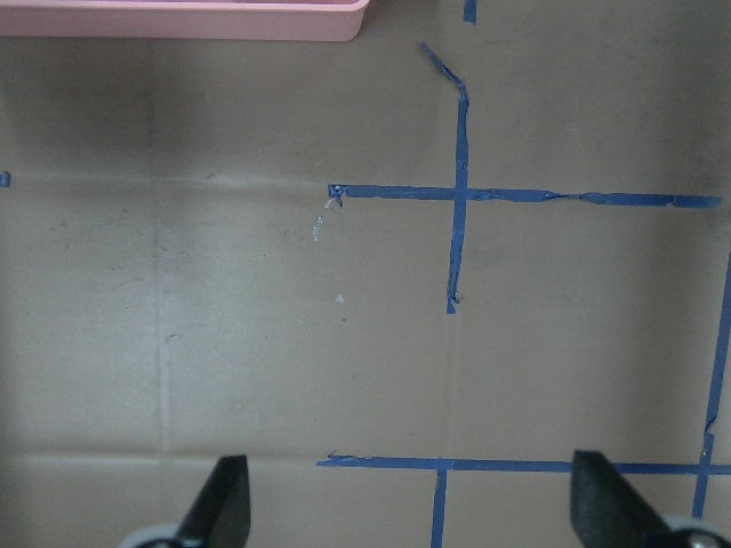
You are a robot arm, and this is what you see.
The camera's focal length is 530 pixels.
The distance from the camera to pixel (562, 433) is 47.4 centimetres.
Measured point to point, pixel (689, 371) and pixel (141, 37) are 53.4 centimetres apart.
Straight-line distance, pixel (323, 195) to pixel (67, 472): 33.9 centimetres.
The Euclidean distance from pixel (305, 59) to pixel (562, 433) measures 38.8 centimetres.
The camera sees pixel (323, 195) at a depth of 44.0 centimetres.
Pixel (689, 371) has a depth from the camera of 46.7 centimetres.
